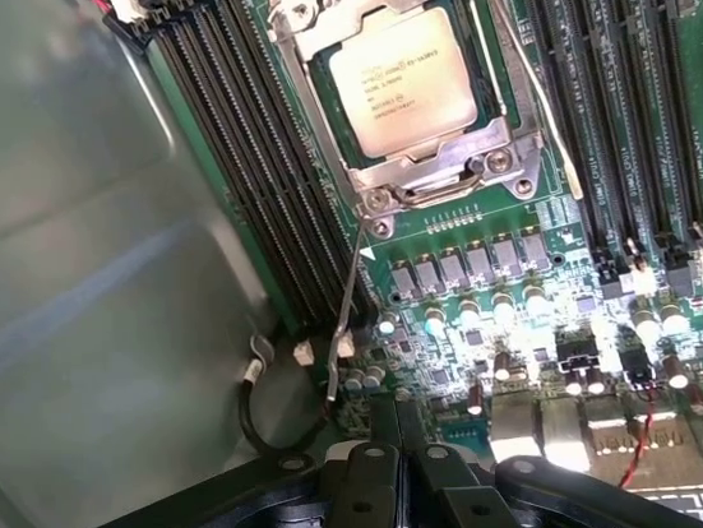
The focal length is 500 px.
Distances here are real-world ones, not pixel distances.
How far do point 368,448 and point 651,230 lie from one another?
130mm

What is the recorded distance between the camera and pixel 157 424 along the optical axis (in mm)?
166

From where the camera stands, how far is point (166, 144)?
0.658ft

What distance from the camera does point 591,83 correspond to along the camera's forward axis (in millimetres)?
158

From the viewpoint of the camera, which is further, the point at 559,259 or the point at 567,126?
the point at 559,259

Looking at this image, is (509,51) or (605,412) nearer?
(509,51)

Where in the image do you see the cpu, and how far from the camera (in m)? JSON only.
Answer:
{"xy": [414, 80], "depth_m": 0.169}

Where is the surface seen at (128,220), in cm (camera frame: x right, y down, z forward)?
(-7.7, -1.5, 17.4)

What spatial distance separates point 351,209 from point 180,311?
0.077 m

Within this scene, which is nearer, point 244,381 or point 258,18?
point 258,18

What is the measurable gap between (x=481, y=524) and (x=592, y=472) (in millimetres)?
148

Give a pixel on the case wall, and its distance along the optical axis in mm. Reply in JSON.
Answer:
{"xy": [64, 244], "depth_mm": 149}

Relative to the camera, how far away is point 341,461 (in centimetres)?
11.1

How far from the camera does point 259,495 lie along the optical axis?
9.2 centimetres

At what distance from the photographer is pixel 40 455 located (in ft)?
0.418

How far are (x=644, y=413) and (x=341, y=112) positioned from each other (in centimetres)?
16.7

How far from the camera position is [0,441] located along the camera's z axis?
0.393 feet

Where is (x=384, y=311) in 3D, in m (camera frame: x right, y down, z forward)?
(0.015, 0.021, 0.222)

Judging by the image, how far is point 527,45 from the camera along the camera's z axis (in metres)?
0.160

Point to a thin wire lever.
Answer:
(346, 310)
